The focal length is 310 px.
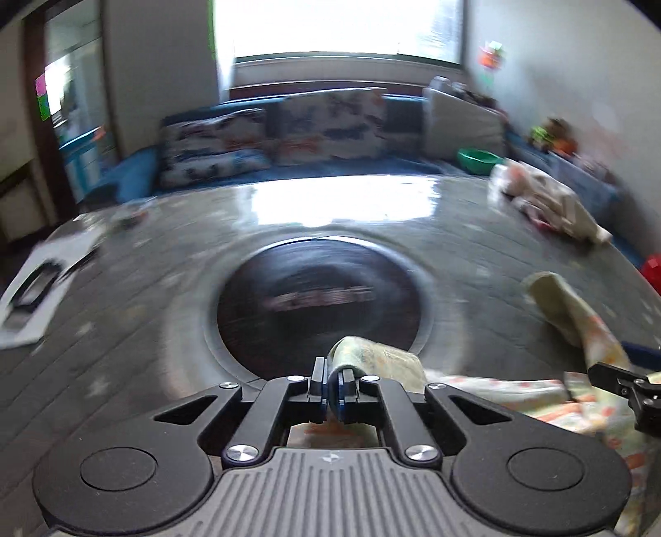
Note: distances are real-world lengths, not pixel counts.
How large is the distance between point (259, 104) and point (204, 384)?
5.849ft

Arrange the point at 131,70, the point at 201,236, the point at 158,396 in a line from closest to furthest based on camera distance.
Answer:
the point at 158,396 → the point at 201,236 → the point at 131,70

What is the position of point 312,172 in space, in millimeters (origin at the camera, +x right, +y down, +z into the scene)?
(-97, -585, 1467)

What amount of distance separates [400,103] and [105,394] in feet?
6.596

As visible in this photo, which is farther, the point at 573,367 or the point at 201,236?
the point at 201,236

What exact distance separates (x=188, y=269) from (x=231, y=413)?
32.5cm

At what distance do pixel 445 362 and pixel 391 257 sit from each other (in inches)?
6.36

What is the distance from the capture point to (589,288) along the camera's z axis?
32.6 cm

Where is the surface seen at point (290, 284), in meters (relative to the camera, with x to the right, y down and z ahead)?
(-0.046, -0.005, 0.341)

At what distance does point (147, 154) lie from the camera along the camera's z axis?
138.9 cm

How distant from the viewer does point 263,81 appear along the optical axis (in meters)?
1.977

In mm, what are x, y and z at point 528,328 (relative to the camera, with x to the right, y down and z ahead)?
(210, 42, 280)

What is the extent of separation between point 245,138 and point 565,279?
1698mm

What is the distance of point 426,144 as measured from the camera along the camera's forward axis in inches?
66.93

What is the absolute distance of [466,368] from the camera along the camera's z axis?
248 millimetres

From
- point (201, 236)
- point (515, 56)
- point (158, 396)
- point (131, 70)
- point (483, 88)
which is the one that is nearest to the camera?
point (158, 396)

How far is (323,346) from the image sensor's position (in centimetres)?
27.7

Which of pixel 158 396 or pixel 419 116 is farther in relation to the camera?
pixel 419 116

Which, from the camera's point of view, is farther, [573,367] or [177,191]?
[177,191]

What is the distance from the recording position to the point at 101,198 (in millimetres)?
1038

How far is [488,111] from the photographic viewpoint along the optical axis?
1632 millimetres

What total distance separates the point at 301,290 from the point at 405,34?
2875 mm

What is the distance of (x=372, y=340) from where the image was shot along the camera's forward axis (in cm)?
28.1
